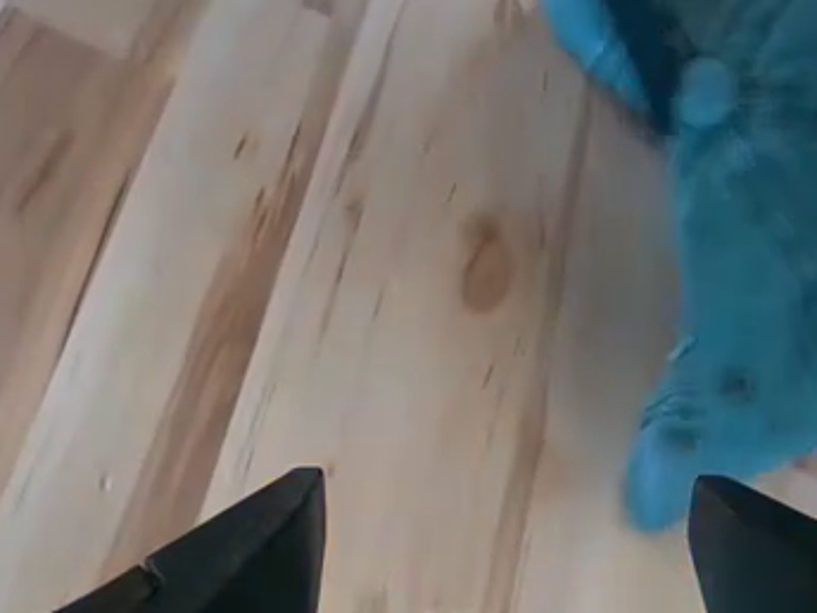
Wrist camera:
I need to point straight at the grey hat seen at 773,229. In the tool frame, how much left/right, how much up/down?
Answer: You'd move 7.2 centimetres to the right and 2.4 centimetres up.
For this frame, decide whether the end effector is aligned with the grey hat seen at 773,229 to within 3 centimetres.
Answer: Nope.
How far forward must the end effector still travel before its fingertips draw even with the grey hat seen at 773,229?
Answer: It's 10.5 centimetres.
